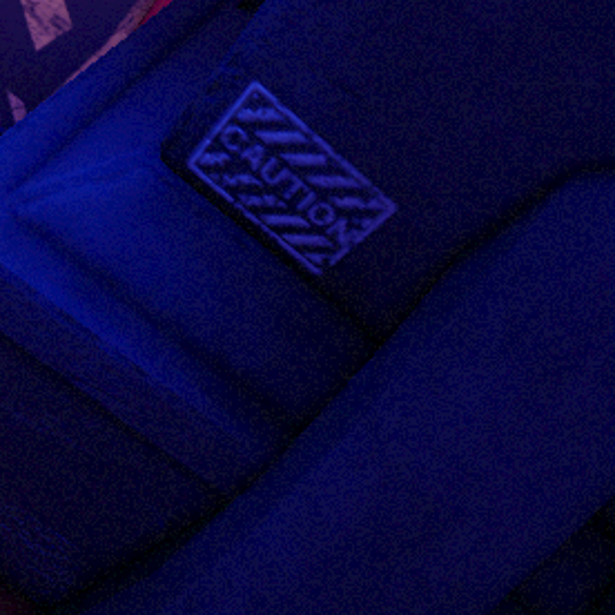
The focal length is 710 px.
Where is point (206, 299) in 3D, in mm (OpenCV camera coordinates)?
(-547, -34, 3710)

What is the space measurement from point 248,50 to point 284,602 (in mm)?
2446

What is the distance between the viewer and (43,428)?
454 centimetres

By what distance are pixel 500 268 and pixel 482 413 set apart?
0.62 m

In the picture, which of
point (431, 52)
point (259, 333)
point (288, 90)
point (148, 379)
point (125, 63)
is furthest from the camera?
point (125, 63)

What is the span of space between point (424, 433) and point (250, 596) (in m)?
1.12

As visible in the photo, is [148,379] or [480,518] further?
[148,379]

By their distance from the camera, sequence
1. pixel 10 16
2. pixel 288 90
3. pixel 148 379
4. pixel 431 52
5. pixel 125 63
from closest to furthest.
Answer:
pixel 431 52
pixel 288 90
pixel 148 379
pixel 125 63
pixel 10 16

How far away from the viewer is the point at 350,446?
3.16 m

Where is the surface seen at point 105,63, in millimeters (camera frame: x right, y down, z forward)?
(-1340, -1591, 4625)

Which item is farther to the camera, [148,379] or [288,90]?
[148,379]

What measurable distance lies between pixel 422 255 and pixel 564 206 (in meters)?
0.70

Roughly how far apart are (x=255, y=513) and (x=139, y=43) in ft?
11.1

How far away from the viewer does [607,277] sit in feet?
9.95

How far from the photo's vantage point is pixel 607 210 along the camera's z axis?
3057 mm

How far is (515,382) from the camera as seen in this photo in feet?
9.91

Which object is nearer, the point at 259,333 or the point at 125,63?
the point at 259,333

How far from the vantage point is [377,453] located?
3.11 meters

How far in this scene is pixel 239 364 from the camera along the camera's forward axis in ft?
12.4

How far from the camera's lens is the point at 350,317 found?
12.9 ft

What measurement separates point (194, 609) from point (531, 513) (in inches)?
64.7

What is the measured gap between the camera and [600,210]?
3.06 meters

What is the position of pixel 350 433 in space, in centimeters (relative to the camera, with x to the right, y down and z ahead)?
(18, 57, 318)
